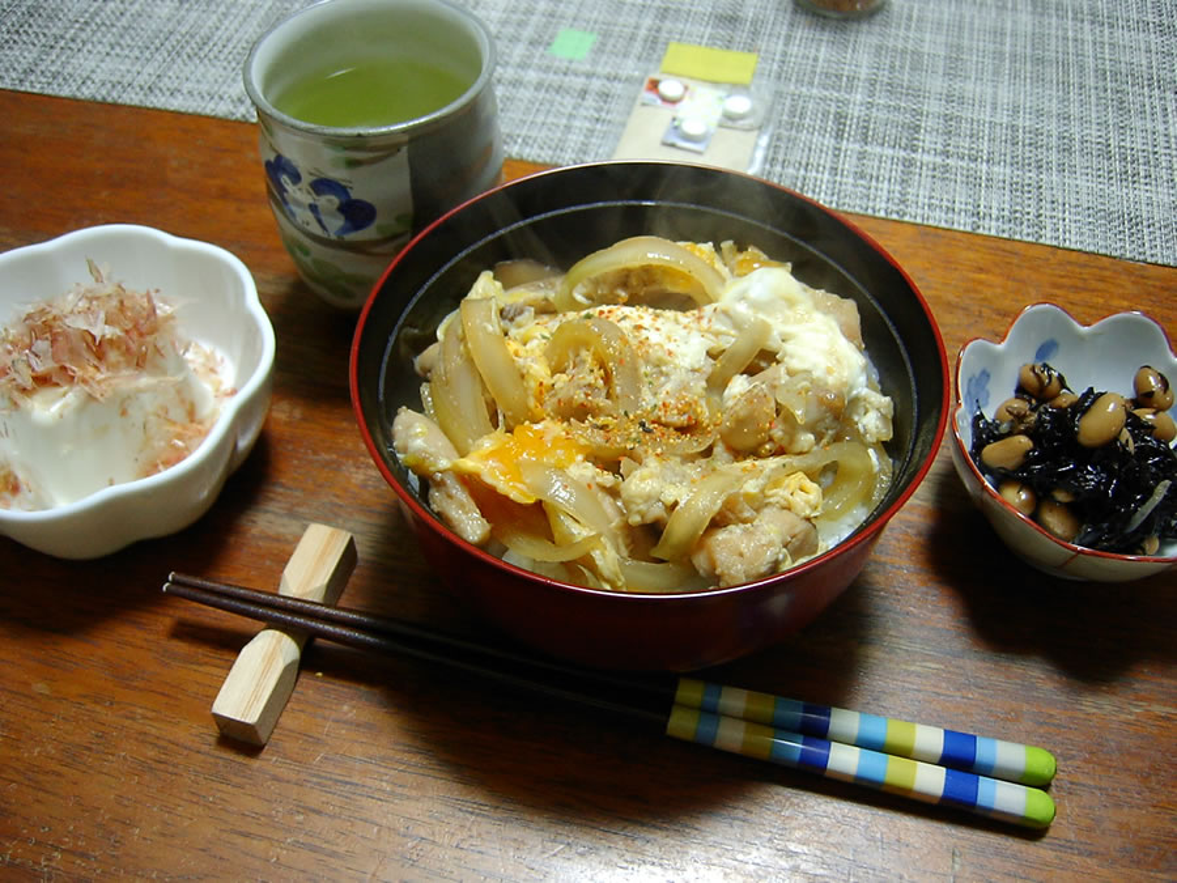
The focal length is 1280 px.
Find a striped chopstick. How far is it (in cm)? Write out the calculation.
Position in the image: (700, 710)
Edges: (164, 586), (1053, 802)
Size in the image = sqrt((1053 - 164)^2 + (802 - 586)^2) = 915 px
Physical size: about 21.2 cm
Distance from the camera = focal length * physical size / size in the image = 1280 * 21.2 / 915 = 29.7 cm
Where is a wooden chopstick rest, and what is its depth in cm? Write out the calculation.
Position in the image: (283, 648)
Edges: (233, 737), (338, 530)
Size in the image = sqrt((338 - 233)^2 + (737 - 530)^2) = 232 px
Physical size: about 5.6 cm
Distance from the camera = focal length * physical size / size in the image = 1280 * 5.6 / 232 = 30.9 cm
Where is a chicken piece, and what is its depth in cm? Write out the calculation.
Position in the image: (438, 474)
Edges: (399, 410), (481, 544)
Size in the image = sqrt((481 - 399)^2 + (544 - 410)^2) = 157 px
Physical size: about 3.8 cm
Distance from the camera = focal length * physical size / size in the image = 1280 * 3.8 / 157 = 31.0 cm
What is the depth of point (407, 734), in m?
0.305
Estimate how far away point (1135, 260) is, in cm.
40.5
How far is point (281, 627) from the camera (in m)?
0.317
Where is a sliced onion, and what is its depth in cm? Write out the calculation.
Position in the image: (637, 259)
Edges: (565, 274), (717, 270)
Size in the image = sqrt((717 - 565)^2 + (274 - 270)^2) = 152 px
Physical size: about 4.0 cm
Distance from the camera = focal length * physical size / size in the image = 1280 * 4.0 / 152 = 33.7 cm
